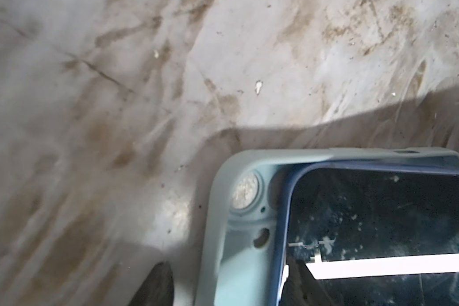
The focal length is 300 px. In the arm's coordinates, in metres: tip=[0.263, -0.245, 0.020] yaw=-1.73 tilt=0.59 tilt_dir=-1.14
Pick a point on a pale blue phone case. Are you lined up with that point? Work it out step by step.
Pale blue phone case: pixel (225, 291)
Where the gripper would land: (218, 271)
Error right in the picture ≈ 0.003 m
Error up in the picture ≈ -0.009 m
Picture right, in the arm's axes = (cos(yaw), sin(yaw)) = (cos(-1.73), sin(-1.73)) = (-0.159, -0.987)
Picture up, in the arm's axes = (-sin(yaw), cos(yaw)) = (0.987, -0.159)
Move = error right · picture right + error up · picture up = 0.003 · (-0.159, -0.987) + (-0.009) · (0.987, -0.159) = (-0.009, -0.002) m
Goal = tip + move = (0.263, -0.245) + (-0.009, -0.002) = (0.254, -0.247) m
Length of the move = √((-0.009)² + (-0.002)²) = 0.009 m
Lined up (within 0.02 m)? 0.009 < 0.02, so yes
